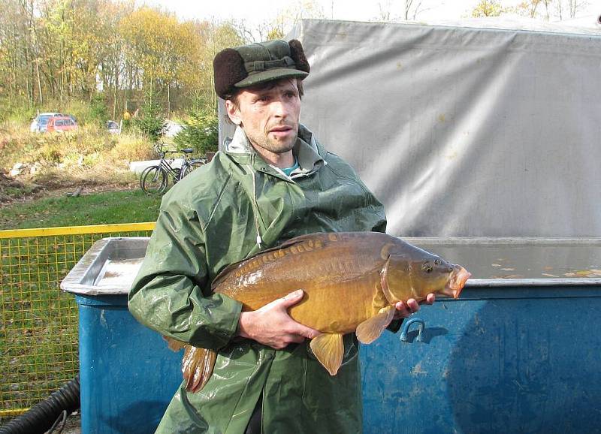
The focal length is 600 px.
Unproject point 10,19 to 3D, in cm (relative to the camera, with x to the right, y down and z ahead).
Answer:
(-1462, -999, 3048)

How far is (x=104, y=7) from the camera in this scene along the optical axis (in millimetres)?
36938

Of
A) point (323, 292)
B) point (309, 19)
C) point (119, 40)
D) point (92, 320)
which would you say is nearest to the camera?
point (323, 292)

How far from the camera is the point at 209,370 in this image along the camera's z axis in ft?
7.25

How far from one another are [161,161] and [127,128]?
913 cm

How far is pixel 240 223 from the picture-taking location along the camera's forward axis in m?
2.18

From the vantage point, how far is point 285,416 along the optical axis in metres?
2.22

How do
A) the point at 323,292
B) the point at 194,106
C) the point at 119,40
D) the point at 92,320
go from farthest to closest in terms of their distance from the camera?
the point at 119,40, the point at 194,106, the point at 92,320, the point at 323,292

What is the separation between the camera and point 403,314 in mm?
2201

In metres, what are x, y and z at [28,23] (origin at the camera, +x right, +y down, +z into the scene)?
(-14.07, -10.02, 31.30)

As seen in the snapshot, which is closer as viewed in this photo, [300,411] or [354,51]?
[300,411]

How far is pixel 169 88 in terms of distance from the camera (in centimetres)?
3681

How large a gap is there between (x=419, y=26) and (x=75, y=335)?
13.9ft

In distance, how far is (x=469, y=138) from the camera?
577cm

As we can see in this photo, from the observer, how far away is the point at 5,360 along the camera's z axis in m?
5.31

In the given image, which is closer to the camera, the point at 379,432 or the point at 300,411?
the point at 300,411

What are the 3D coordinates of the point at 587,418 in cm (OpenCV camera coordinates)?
(187, 132, 394)

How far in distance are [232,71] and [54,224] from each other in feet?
36.2

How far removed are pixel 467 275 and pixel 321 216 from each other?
1.93 ft

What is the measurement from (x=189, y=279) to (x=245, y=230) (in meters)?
0.27

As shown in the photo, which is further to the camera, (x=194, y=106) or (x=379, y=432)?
(x=194, y=106)

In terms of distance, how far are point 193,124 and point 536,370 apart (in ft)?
63.9

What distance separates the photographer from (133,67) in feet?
116
